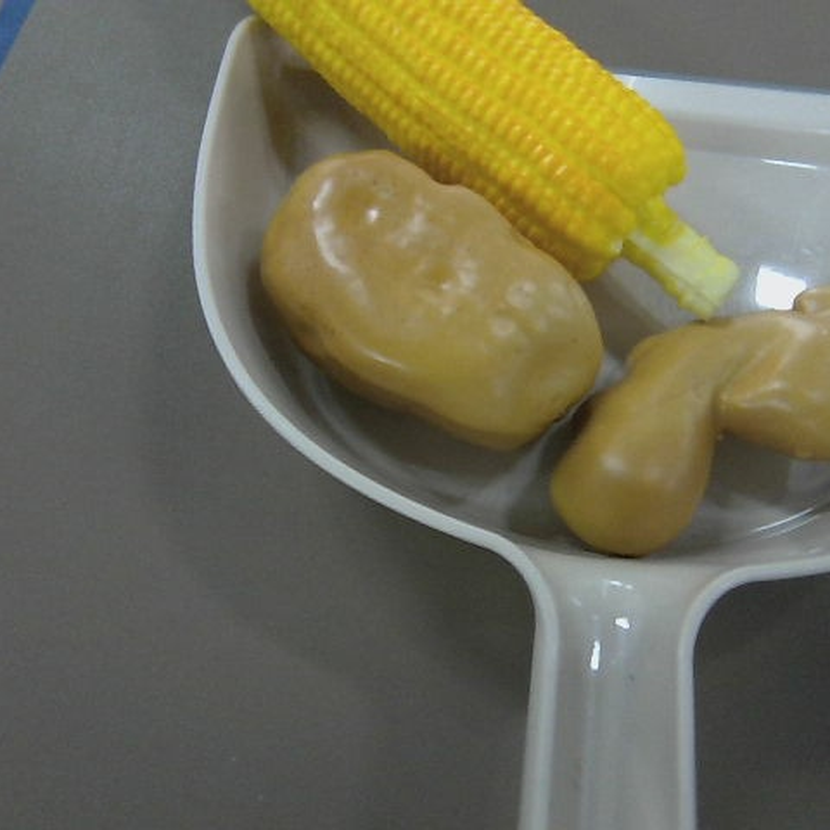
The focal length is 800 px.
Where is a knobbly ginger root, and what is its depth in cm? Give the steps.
Position in the image: (789, 381)
Edges: (729, 318), (799, 457)
Size in the image = √((799 − 729)² + (457 − 318)²) = 156 px
Actual size ≈ 4.1 cm
Depth = focal length × actual size ÷ size in the image = 800 × 4.1 ÷ 156 = 21.0 cm
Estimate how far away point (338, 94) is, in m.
0.257
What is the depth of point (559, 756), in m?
0.151
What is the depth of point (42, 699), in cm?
21.8
